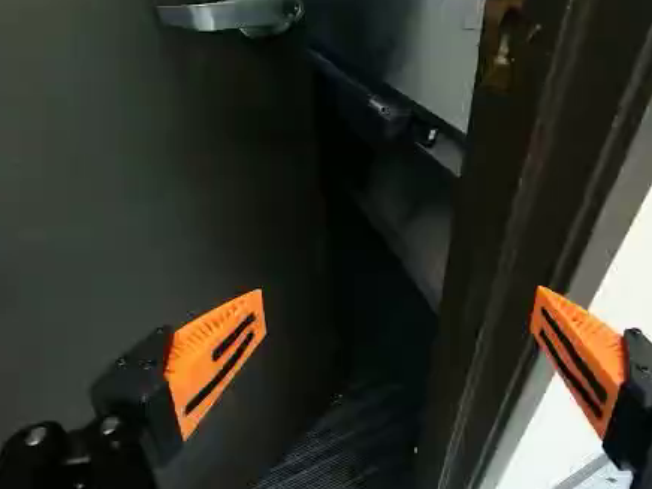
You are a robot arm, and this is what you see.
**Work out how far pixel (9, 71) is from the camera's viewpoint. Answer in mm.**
346 millimetres

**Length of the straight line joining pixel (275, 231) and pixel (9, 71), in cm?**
36.5 centimetres

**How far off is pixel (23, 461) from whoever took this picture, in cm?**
11.2 centimetres

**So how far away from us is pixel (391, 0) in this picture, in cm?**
91.0 centimetres

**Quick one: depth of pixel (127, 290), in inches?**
20.3 inches

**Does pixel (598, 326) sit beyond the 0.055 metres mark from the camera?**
yep

